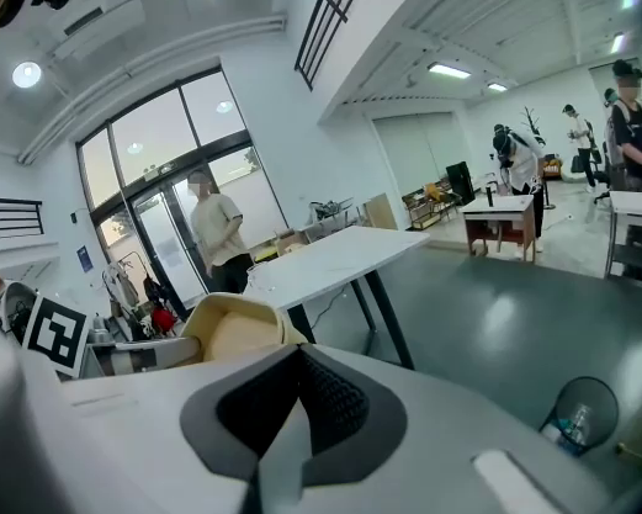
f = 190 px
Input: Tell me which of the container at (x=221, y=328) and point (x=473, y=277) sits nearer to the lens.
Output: The closer one is the container at (x=221, y=328).
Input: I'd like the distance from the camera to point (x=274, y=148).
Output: Point (x=274, y=148) sits about 286.6cm away.
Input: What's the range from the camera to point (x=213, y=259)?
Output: 148.0cm or so.
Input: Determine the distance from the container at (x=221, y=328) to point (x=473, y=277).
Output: They're about 181.0cm apart.
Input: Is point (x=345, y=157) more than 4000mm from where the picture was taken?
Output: No.
